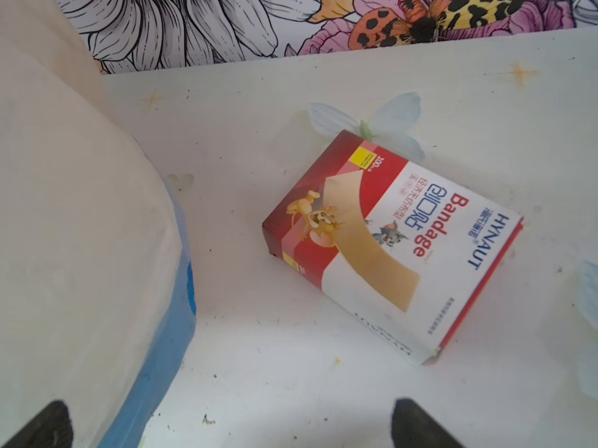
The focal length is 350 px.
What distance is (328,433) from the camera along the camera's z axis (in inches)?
9.25

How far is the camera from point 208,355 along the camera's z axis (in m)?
0.259

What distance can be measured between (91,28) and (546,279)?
493 mm

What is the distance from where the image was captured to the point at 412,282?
232 millimetres

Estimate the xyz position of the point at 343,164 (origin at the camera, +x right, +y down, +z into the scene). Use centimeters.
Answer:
(3.0, -4.2, 27.3)

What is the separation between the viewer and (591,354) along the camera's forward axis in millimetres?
251

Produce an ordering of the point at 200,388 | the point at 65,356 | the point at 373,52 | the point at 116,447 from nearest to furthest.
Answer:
1. the point at 65,356
2. the point at 116,447
3. the point at 200,388
4. the point at 373,52

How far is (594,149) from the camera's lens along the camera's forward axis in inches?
12.41

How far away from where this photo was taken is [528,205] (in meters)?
0.297

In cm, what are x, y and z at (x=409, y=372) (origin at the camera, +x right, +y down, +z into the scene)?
(6.9, 9.1, 24.9)

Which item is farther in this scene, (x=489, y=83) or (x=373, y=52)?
(x=373, y=52)

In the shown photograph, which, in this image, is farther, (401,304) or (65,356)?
(401,304)

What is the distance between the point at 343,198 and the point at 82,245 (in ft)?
0.618

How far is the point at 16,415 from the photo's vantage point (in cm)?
9.1

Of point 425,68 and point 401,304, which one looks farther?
point 425,68

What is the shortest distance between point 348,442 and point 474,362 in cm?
9.3

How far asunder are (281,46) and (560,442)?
387 mm

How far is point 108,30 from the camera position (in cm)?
37.6

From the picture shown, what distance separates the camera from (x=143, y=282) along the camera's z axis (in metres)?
0.136

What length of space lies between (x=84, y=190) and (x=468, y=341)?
0.815ft

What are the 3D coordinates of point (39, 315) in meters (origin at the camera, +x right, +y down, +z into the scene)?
(-0.077, 0.026, 0.091)

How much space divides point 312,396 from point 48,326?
18.9cm

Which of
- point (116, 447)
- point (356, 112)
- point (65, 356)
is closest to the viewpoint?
point (65, 356)
